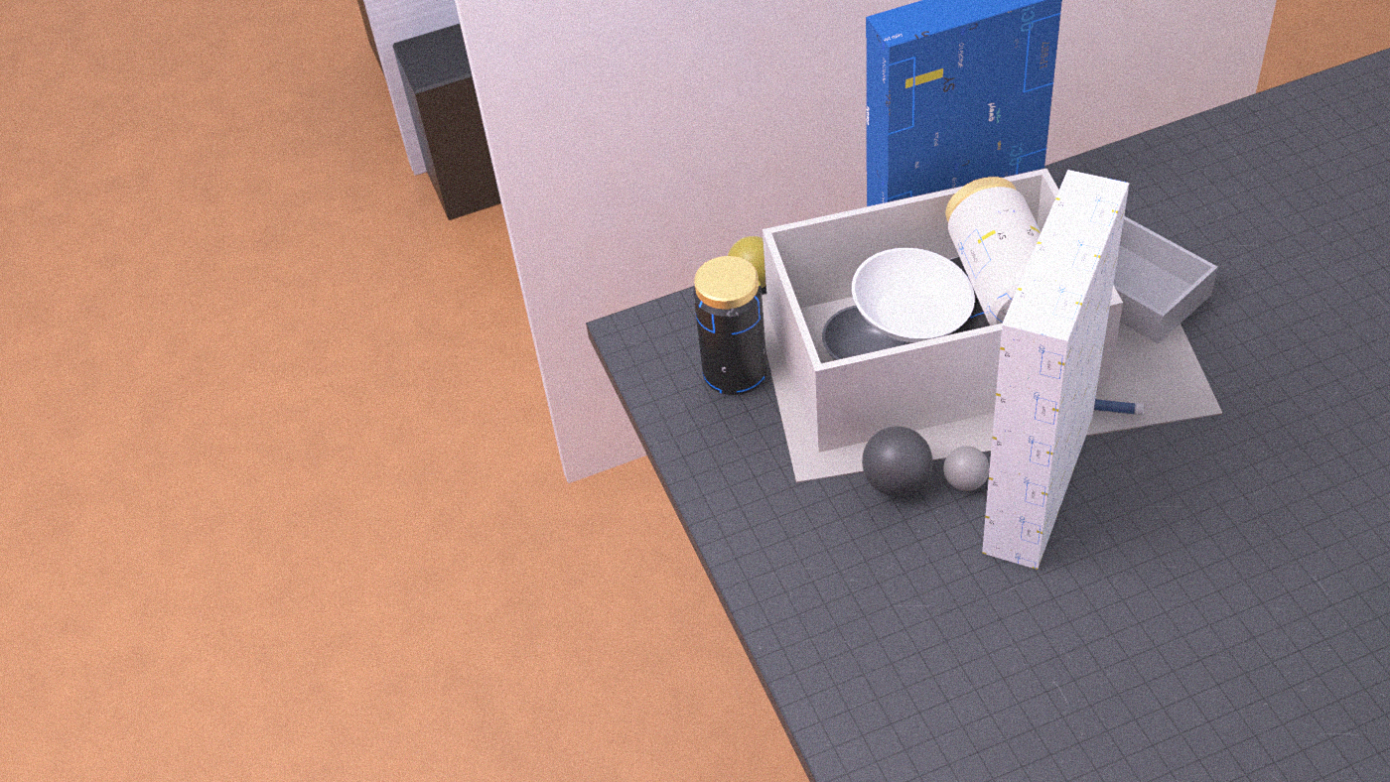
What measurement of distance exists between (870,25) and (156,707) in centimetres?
136.0

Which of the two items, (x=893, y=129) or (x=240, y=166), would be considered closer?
(x=893, y=129)

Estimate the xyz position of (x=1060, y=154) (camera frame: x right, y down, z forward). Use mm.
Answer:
(522, -338, 2314)

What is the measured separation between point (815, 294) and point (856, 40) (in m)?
0.463

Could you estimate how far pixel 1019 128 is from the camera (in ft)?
5.491

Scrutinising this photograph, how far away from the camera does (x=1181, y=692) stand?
4.561 ft

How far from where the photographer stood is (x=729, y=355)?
1.602 meters

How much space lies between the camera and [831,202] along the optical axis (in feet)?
7.236

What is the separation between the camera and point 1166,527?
150.3cm

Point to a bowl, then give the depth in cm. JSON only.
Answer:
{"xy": [912, 294], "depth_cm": 163.1}

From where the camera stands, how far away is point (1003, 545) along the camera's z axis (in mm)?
1476

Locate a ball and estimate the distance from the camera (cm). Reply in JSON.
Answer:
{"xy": [966, 468], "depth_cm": 152.0}

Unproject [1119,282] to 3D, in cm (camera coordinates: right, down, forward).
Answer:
(44.7, -11.4, 170.7)

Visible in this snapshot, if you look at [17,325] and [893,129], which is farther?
[17,325]

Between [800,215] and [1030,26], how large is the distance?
0.658 metres

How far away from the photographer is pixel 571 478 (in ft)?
7.886

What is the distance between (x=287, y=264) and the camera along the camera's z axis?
2.775m

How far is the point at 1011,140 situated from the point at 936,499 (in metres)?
0.400

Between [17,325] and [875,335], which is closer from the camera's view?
[875,335]
